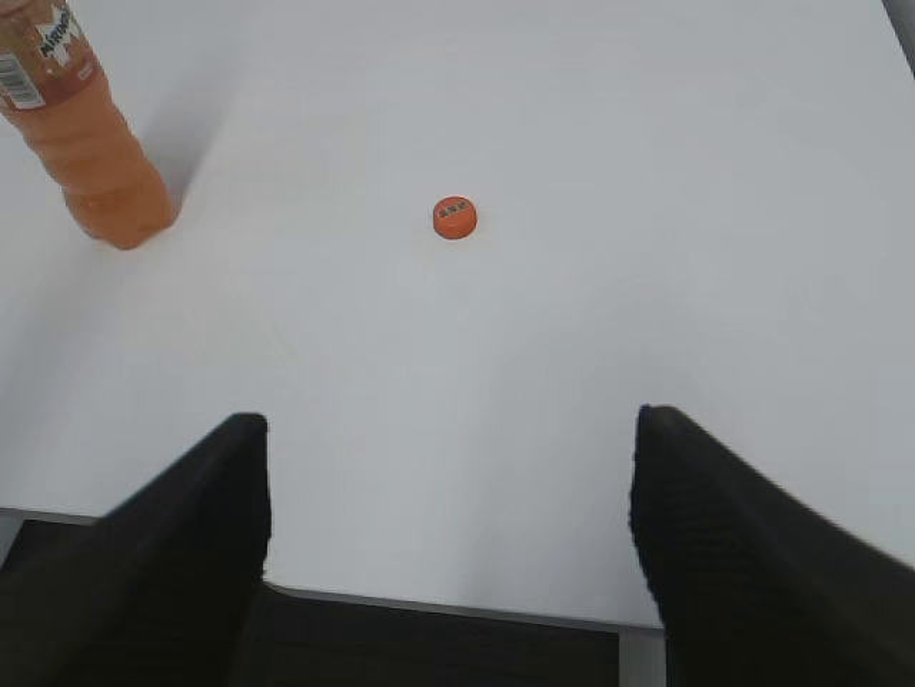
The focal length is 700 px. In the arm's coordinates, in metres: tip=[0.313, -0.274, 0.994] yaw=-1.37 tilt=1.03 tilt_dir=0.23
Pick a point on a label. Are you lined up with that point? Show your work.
Label: pixel (49, 63)
Going straight down, the gripper lands at: (476, 672)
Gap right in the image ≈ -0.210 m
Gap up in the image ≈ 0.275 m
Image right, in the arm's axes = (cos(yaw), sin(yaw)) = (cos(-1.37), sin(-1.37)) = (0.199, -0.980)
Image up, in the arm's axes = (-sin(yaw), cos(yaw)) = (0.980, 0.199)
Move = gap right × image right + gap up × image up = -0.210 × (0.199, -0.980) + 0.275 × (0.980, 0.199) = (0.228, 0.261) m
Goal = tip + move = (0.313, -0.274) + (0.228, 0.261) = (0.541, -0.013) m
Distance to move = √(0.228² + 0.261²) = 0.347 m
Lined up (within 0.02 m)? 0.347 ≥ 0.02, so no
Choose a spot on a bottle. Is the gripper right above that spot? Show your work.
Bottle: pixel (55, 96)
Going straight down, the gripper lands at: (476, 672)
Gap right in the image ≈ -0.215 m
Gap up in the image ≈ 0.272 m
Image right, in the arm's axes = (cos(yaw), sin(yaw)) = (cos(-1.37), sin(-1.37)) = (0.199, -0.980)
Image up, in the arm's axes = (-sin(yaw), cos(yaw)) = (0.980, 0.199)
Move = gap right × image right + gap up × image up = -0.215 × (0.199, -0.980) + 0.272 × (0.980, 0.199) = (0.224, 0.265) m
Goal = tip + move = (0.313, -0.274) + (0.224, 0.265) = (0.537, -0.009) m
Distance to move = √(0.224² + 0.265²) = 0.347 m
Lined up (within 0.02 m)? 0.347 ≥ 0.02, so no
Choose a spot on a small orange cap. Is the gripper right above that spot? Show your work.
Small orange cap: pixel (455, 213)
Going straight down, the gripper lands at: (476, 672)
Gap right in the image ≈ -0.003 m
Gap up in the image ≈ 0.267 m
Image right, in the arm's axes = (cos(yaw), sin(yaw)) = (cos(-1.37), sin(-1.37)) = (0.199, -0.980)
Image up, in the arm's axes = (-sin(yaw), cos(yaw)) = (0.980, 0.199)
Move = gap right × image right + gap up × image up = -0.003 × (0.199, -0.980) + 0.267 × (0.980, 0.199) = (0.261, 0.056) m
Goal = tip + move = (0.313, -0.274) + (0.261, 0.056) = (0.574, -0.218) m
Distance to move = √(0.261² + 0.056²) = 0.267 m
Lined up (within 0.02 m)? 0.267 ≥ 0.02, so no
